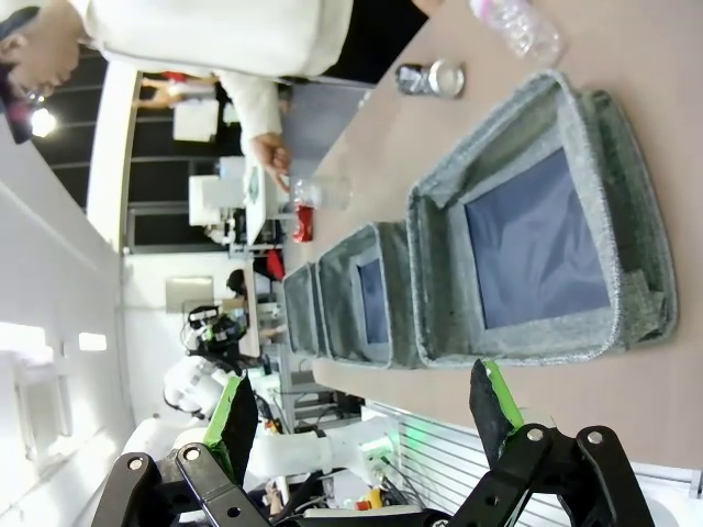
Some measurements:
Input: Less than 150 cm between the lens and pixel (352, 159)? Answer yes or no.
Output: yes
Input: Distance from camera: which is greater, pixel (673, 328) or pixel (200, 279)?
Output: Pixel (200, 279) is deeper.
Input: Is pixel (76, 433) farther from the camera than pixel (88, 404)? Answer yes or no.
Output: no
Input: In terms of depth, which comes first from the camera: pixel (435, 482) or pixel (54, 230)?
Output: Pixel (435, 482), I think.
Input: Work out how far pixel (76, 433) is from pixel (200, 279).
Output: They're about 327 cm apart.
